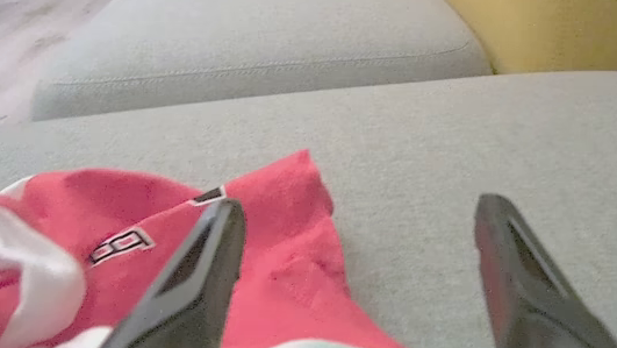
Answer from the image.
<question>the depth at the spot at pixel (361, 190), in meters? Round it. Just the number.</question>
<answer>0.31</answer>
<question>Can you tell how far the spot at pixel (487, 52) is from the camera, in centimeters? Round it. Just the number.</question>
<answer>74</answer>
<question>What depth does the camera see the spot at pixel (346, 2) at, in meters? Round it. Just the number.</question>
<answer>0.76</answer>
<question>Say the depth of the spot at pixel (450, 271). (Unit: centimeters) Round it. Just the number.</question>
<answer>25</answer>
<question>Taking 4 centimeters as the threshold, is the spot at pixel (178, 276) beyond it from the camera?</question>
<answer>yes</answer>
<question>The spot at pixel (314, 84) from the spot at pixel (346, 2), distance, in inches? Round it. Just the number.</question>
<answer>6</answer>
